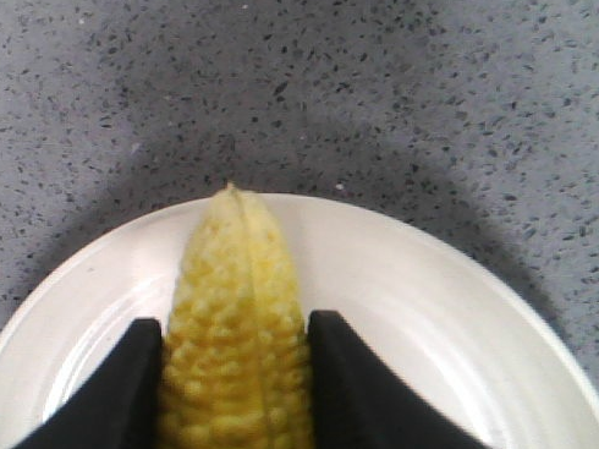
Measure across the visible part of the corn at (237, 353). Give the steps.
True span ≈ 2.6 cm
Endpoints: (164, 353), (307, 353)
Span in pixels = 307 − 164 = 143 px
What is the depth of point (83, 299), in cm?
18.4
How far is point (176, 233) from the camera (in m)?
0.176
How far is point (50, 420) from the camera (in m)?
0.081
